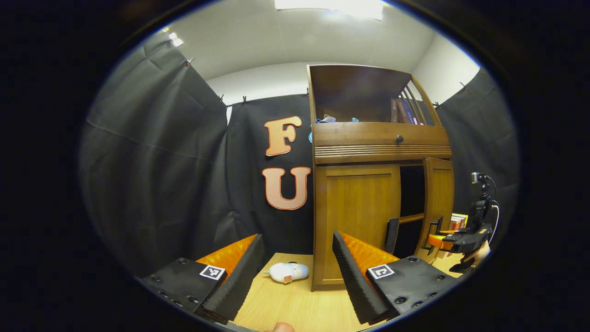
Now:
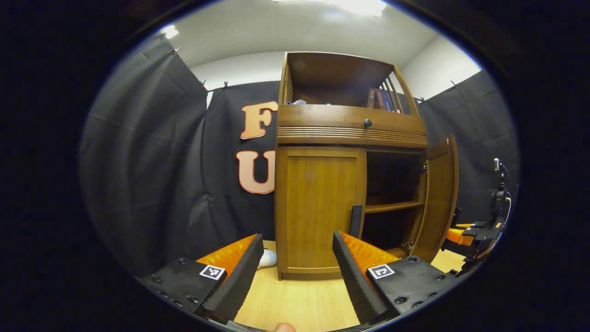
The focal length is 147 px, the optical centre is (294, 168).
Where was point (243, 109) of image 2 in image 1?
[266, 124]
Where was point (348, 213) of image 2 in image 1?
[385, 226]
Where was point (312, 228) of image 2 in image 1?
hidden
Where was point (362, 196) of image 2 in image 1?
[397, 210]
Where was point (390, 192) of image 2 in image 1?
[416, 202]
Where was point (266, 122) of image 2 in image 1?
[291, 138]
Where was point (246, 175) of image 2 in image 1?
[273, 192]
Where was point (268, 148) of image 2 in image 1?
[295, 165]
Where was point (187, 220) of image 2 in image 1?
[213, 237]
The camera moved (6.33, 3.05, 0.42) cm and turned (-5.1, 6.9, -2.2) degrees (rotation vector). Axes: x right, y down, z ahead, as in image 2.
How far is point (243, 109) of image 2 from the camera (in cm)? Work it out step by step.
In image 1: (266, 124)
Lens distortion: too large to triangulate
Estimated depth ≈ 98.5 cm
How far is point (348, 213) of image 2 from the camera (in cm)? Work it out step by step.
In image 1: (385, 226)
Lens distortion: too large to triangulate
Estimated depth ≈ 41.5 cm
